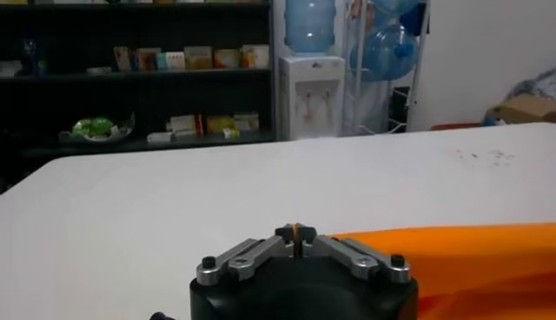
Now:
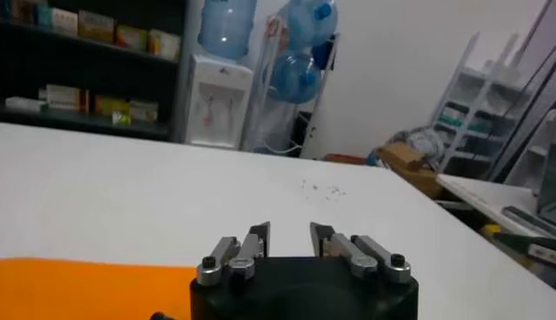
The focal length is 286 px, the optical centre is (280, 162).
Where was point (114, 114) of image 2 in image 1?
[224, 130]
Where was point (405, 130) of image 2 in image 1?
[528, 80]
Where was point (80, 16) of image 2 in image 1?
[185, 52]
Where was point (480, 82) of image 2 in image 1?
out of view
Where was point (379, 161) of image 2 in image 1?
[500, 121]
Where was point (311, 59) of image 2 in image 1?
[402, 28]
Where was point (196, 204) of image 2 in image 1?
[367, 189]
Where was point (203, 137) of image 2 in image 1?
[306, 135]
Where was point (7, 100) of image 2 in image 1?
[148, 137]
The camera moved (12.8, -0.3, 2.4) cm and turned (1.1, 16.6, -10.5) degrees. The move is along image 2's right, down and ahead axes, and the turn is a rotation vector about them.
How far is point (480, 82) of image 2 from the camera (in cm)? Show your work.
Same point in image 1: out of view, so can't triangulate
Depth ≈ 249.2 cm
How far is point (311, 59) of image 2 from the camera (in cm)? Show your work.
Same point in image 1: (402, 28)
Lens distortion: small
Without the rotation = (402, 28) rotated by (-1.1, -16.6, 10.5) degrees = (332, 61)
Disparity in x = 332 - 311 = 21 px
Pixels from centre = 332 - 280 = 52 px
Depth = (focal length · move right - pixels from centre · move ahead) / disparity = (286 · 12.8 - 52 · 2.4) / 21 = (3660.8 - 124.8) / 21 = 3536 / 21 = 168.4 cm
